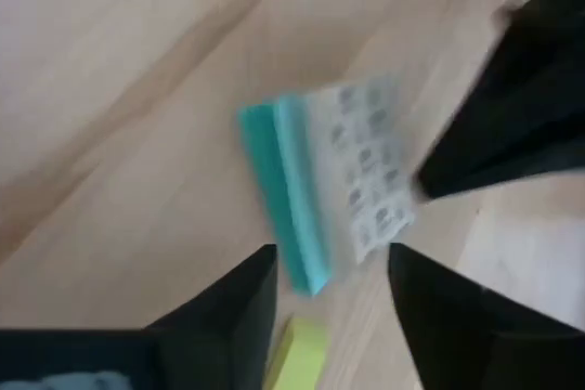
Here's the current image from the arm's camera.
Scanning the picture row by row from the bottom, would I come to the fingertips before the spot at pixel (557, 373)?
No.
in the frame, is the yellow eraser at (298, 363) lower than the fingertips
Yes.
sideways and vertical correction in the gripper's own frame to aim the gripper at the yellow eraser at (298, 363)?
The in-plane displacement from the gripper axis to the yellow eraser at (298, 363) amounts to 0.010 m to the left and 0.057 m down.
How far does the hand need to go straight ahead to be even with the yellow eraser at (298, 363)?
Moving straight along its axis, the tool tip reaches the level of the yellow eraser at (298, 363) after 0.012 m.
